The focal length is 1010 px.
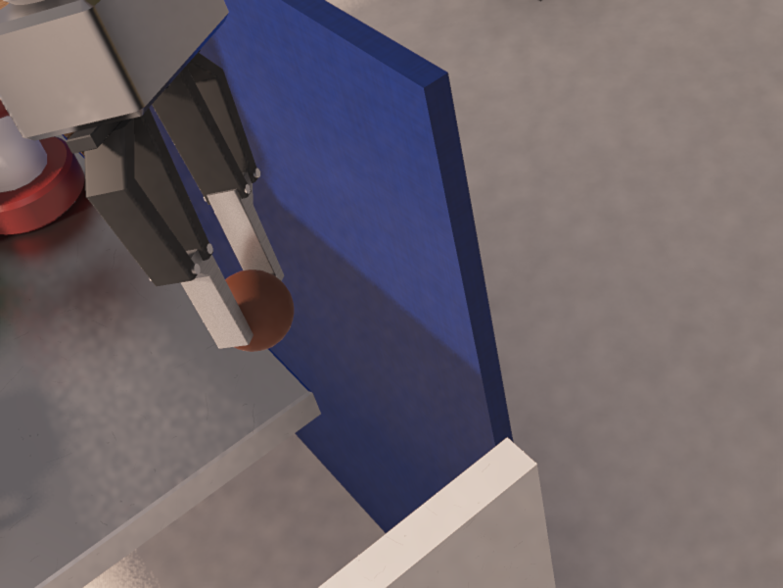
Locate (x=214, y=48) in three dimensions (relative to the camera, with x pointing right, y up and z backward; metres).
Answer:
(-0.159, 0.221, -0.910)

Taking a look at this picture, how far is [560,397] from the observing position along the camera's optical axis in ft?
5.685

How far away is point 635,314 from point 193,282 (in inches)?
58.10

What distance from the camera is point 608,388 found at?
1.726 metres

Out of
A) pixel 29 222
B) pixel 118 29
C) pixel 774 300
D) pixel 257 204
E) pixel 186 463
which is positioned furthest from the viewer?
pixel 774 300

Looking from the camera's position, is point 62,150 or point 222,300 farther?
point 62,150

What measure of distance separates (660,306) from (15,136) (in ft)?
4.144

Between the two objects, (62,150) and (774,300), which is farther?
(774,300)

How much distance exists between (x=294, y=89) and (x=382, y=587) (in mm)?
480

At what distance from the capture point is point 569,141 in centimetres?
217.4

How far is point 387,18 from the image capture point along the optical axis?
8.648 feet

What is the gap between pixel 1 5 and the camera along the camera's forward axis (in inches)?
80.17

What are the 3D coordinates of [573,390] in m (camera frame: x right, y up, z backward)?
(0.313, -0.166, -1.737)

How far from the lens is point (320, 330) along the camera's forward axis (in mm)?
1195

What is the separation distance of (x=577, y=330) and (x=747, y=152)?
570 millimetres

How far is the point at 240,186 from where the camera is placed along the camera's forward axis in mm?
472

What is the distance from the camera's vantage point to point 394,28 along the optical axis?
259.5cm

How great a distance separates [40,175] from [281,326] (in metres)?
0.511

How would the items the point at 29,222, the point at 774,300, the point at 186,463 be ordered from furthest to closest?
the point at 774,300
the point at 29,222
the point at 186,463

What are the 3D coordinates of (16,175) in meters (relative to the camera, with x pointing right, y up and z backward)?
(-0.330, 0.104, -0.887)

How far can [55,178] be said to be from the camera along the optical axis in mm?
896

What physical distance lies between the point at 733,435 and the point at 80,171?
44.72 inches

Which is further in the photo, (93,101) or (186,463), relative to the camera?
(186,463)
